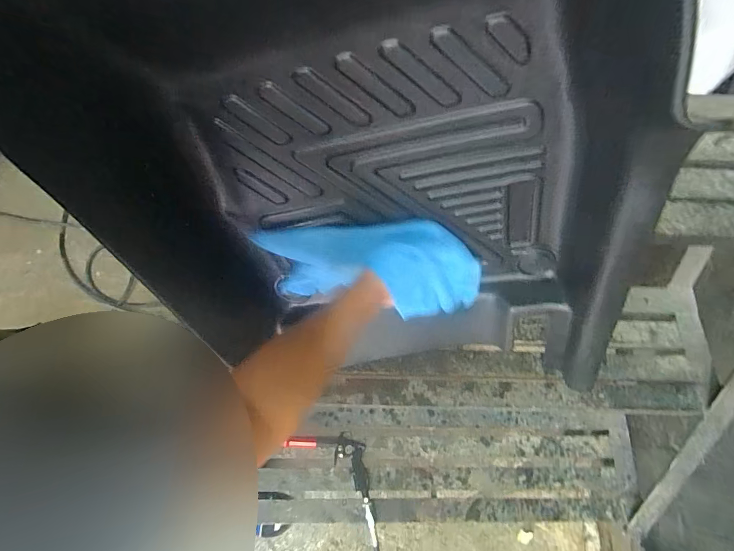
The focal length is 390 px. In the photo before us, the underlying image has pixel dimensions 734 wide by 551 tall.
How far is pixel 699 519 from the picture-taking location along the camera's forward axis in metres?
0.977

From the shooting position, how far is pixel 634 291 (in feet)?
2.766

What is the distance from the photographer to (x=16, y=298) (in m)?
1.273

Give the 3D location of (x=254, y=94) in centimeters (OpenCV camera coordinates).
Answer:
(-12.6, -20.4, 44.1)

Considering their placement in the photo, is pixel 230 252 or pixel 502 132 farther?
pixel 230 252

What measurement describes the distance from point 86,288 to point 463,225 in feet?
4.317

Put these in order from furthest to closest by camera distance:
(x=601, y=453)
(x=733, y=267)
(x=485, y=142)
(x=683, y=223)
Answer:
(x=601, y=453) → (x=733, y=267) → (x=683, y=223) → (x=485, y=142)

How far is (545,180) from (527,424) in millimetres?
741

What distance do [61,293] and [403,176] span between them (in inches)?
52.50

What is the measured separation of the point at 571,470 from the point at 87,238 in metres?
1.644

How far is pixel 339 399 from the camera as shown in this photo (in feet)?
2.400

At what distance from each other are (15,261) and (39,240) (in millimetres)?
99

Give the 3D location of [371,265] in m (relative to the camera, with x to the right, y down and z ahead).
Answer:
(0.006, -0.014, 0.562)

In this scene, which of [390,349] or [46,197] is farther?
[46,197]

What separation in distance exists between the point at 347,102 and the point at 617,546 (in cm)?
143.6

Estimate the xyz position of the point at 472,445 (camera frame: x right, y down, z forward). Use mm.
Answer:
(265, 427, 982)

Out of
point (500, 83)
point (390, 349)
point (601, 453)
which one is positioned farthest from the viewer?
point (601, 453)

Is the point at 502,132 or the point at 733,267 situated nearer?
the point at 502,132

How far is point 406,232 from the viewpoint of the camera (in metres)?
0.548

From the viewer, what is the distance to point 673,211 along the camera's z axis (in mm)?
577

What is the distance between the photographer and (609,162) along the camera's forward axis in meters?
0.451

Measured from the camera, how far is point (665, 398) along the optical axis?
772mm

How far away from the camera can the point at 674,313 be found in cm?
82.7
